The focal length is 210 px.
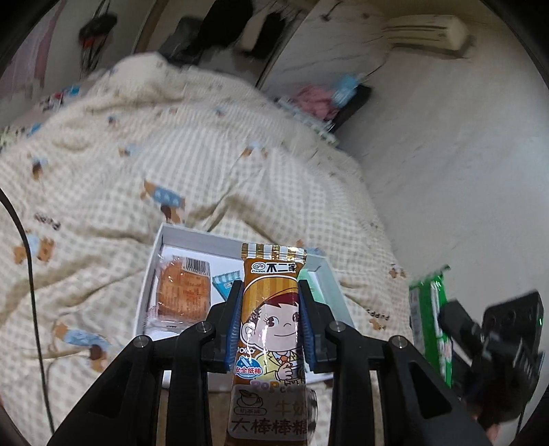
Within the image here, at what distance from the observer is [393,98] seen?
93.8cm

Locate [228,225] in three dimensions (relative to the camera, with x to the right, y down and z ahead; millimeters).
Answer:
(-63, -13, 327)

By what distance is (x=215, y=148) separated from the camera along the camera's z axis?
363 mm

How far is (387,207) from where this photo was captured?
0.859 meters

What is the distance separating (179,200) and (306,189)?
0.771 feet

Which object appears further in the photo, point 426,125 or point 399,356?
point 426,125

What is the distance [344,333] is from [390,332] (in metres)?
0.367

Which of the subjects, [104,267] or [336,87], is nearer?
[104,267]

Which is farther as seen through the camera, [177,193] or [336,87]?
[336,87]

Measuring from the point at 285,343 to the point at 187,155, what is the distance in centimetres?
33.2

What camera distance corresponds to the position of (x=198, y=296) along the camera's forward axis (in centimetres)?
20.4

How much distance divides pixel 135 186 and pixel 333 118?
4.906 feet

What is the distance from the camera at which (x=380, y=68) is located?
107.7 cm

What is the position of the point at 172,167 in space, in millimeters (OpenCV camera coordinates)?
(-150, -103, 290)

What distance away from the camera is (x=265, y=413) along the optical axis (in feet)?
0.210

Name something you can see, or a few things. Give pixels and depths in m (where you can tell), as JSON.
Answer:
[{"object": "white wall", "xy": [463, 154]}, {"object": "orange pastry pack", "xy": [184, 294], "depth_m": 0.196}, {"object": "black cable", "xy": [31, 274]}, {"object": "checked quilt", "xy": [171, 164], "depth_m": 0.293}, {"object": "white tray", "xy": [147, 291], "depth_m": 0.191}, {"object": "brown lollipop packet", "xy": [270, 343], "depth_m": 0.086}]

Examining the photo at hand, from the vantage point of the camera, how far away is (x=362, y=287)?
1.160 ft

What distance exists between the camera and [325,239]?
14.55 inches
